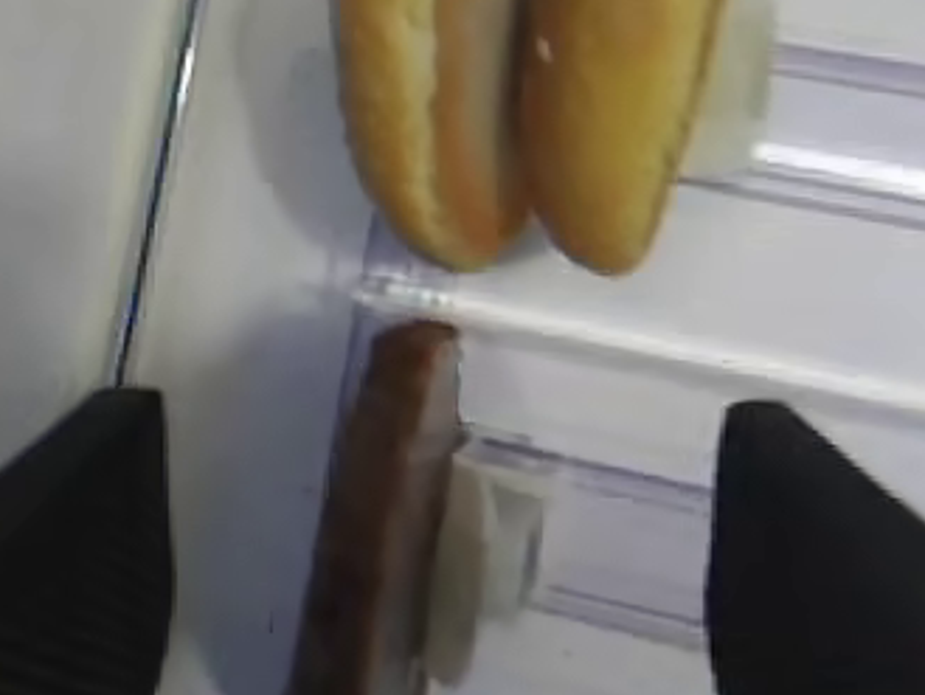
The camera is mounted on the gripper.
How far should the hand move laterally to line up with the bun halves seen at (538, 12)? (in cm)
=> 1.5 cm right
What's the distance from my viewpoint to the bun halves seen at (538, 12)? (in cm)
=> around 23.5 cm
